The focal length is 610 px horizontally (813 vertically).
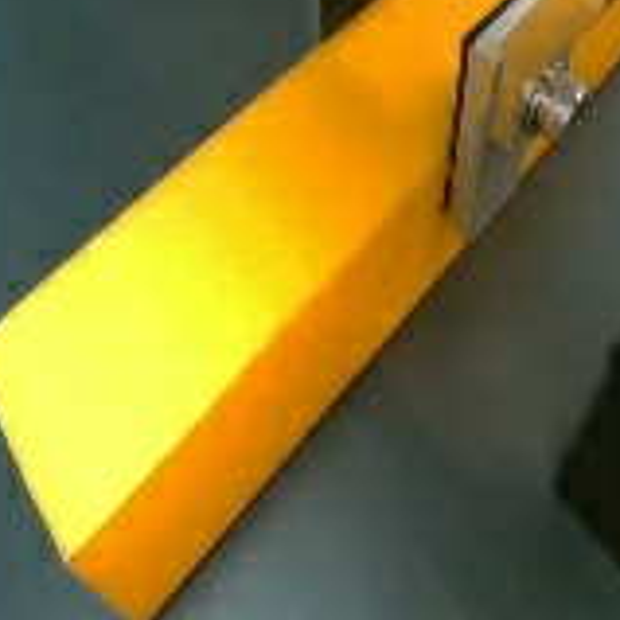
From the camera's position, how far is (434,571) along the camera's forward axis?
127mm

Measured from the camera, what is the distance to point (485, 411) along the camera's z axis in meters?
0.140

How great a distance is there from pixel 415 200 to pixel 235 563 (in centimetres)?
6.8

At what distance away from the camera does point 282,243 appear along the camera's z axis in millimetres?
115

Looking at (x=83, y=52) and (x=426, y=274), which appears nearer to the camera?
(x=426, y=274)

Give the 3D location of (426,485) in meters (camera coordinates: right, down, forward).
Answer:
(0.026, 0.029, 0.135)

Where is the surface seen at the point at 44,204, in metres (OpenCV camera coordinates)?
(-0.075, -0.023, 0.179)

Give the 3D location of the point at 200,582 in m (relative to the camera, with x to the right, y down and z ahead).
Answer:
(-0.022, 0.042, 0.132)

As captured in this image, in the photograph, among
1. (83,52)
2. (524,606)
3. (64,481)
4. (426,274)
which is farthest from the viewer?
(83,52)

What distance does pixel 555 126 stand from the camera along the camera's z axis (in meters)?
0.106

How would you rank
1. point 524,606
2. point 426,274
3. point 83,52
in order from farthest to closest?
1. point 83,52
2. point 426,274
3. point 524,606

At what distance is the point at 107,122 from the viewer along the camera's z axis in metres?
0.191

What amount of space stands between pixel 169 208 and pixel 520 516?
0.286ft

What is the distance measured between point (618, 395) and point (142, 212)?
0.089m

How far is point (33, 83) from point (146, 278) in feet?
0.388

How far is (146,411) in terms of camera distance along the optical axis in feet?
0.338

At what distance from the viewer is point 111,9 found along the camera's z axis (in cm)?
21.4

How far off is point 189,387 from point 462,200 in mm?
61

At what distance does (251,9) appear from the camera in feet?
0.684

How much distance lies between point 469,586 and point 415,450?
2.5cm

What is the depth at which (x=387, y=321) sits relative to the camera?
0.463ft

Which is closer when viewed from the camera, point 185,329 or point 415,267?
point 185,329

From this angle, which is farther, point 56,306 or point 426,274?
point 426,274
